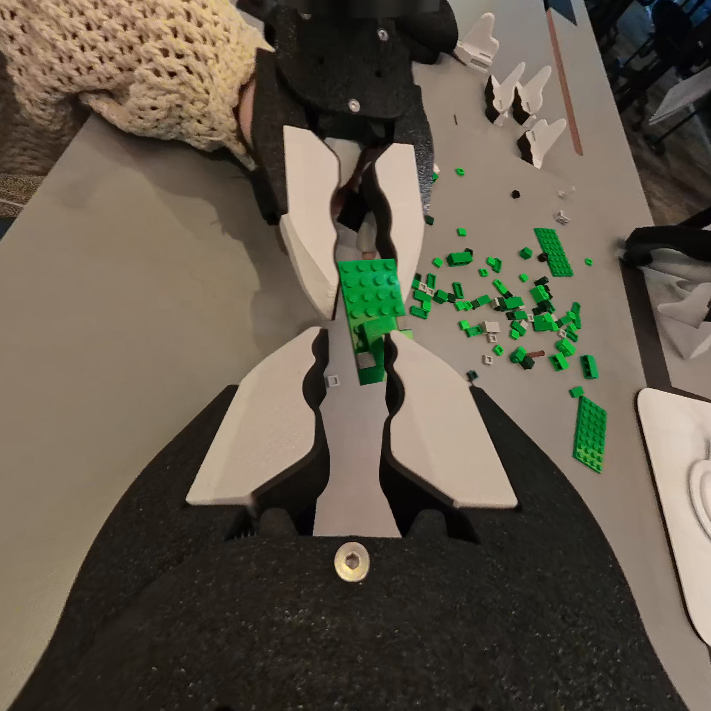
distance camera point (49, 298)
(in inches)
6.7

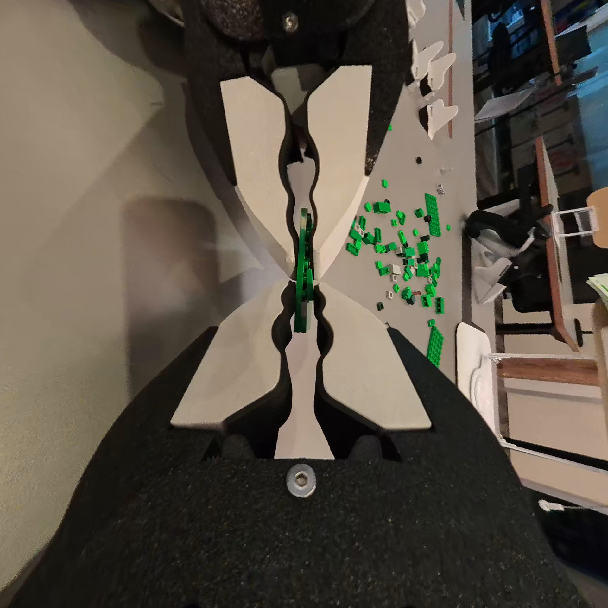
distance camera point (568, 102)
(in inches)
140.9

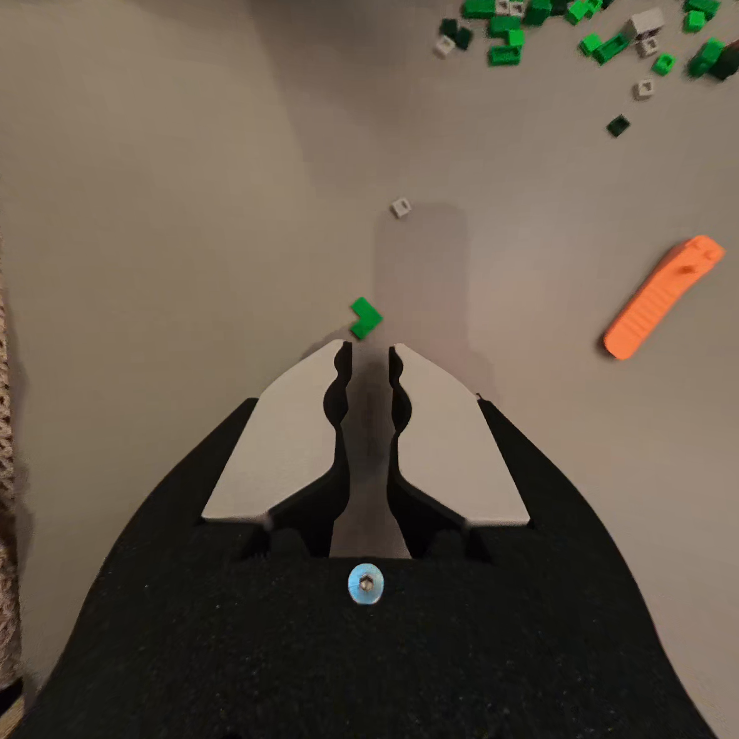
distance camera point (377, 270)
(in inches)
6.4

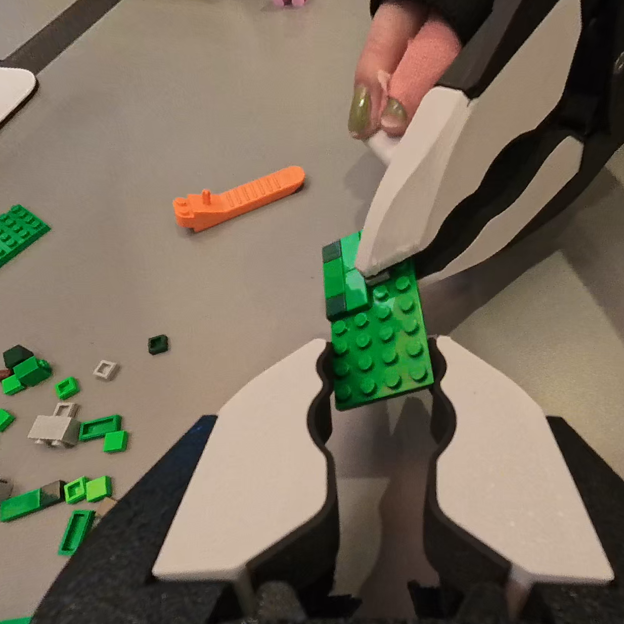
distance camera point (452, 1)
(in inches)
4.8

